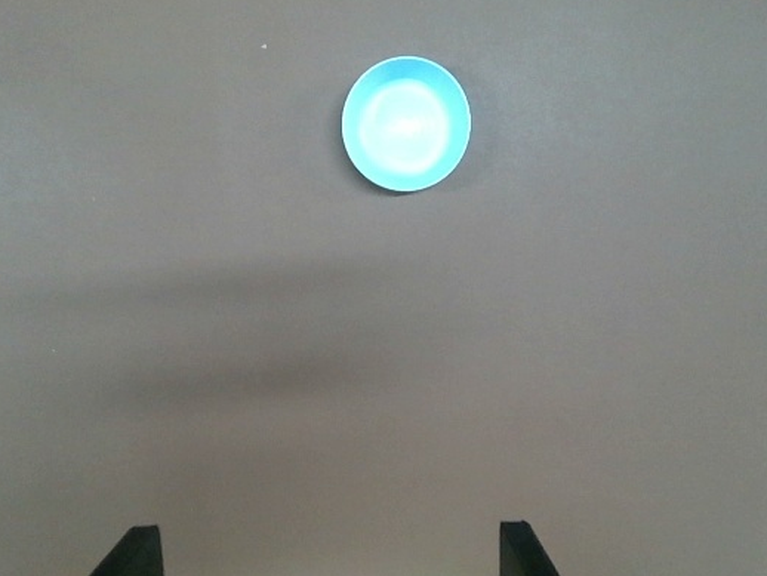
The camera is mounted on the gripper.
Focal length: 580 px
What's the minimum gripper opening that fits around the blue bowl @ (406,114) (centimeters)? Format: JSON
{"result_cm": 12}
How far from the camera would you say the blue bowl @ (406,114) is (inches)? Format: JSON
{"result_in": 22}
